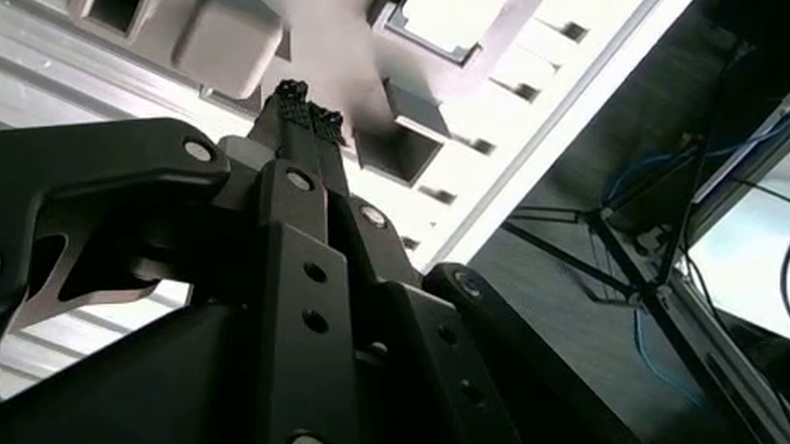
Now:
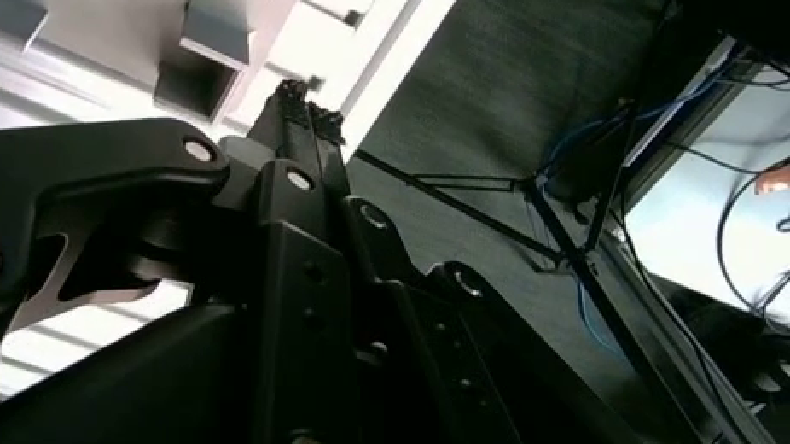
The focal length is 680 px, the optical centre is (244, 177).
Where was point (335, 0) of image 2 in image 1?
[515, 78]
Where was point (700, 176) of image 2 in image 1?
[768, 212]
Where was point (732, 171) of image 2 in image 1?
out of view
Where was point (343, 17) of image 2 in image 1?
[517, 91]
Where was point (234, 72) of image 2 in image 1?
[438, 145]
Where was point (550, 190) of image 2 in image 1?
[612, 222]
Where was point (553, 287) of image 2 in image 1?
[609, 316]
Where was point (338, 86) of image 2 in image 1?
[506, 152]
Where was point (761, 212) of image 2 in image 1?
out of view
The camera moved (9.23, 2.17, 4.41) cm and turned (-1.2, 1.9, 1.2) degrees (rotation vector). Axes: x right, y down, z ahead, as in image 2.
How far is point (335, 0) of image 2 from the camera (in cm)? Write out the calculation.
Match in image 1: (515, 78)
Lens distortion: small
Corrected for the turn = (515, 78) rotated by (1.2, -1.9, -1.2) degrees = (488, 59)
Disparity in x = 488 - 335 = 153 px
Pixels from centre = 488 - 244 = 244 px
Depth = (focal length · move right - pixels from centre · move ahead) / disparity = (680 · 9.23 - 244 · 4.41) / 153 = (6276.4 - 1076.04) / 153 = 5200.36 / 153 = 34.0 cm
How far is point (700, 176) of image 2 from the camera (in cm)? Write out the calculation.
Match in image 1: (768, 212)
Lens distortion: too large to triangulate
Estimated depth ≈ 122.9 cm
